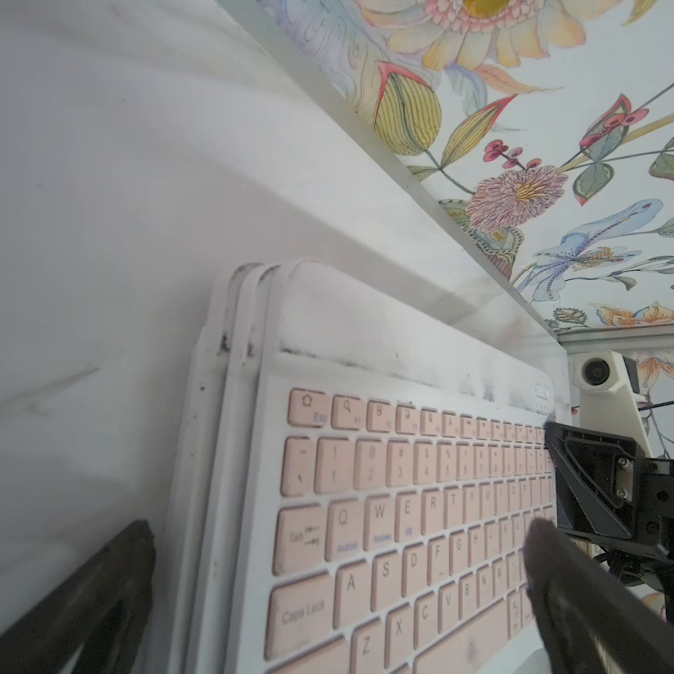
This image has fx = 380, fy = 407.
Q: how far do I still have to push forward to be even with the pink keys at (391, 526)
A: 20 millimeters
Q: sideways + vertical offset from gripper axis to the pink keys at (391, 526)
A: right: 16 millimeters, then down: 21 millimeters
